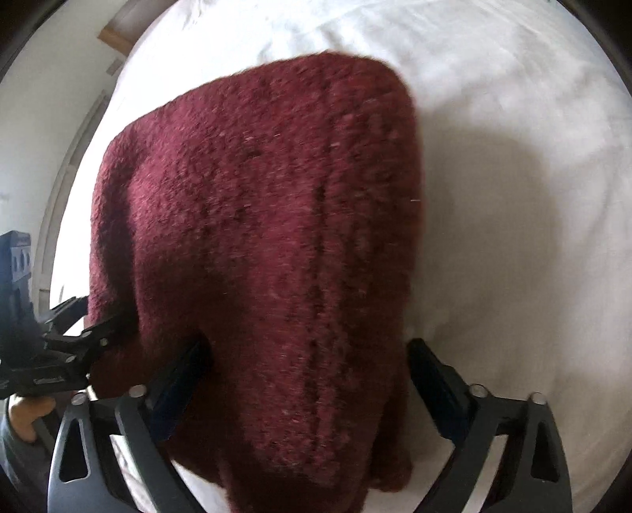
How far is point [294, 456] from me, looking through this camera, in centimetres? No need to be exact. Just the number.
7
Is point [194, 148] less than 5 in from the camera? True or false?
true
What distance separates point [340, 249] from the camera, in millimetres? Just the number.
76
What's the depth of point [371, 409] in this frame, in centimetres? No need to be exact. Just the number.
7
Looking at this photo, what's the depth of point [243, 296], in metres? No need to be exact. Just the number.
0.09
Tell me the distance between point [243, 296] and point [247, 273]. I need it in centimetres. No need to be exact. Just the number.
1
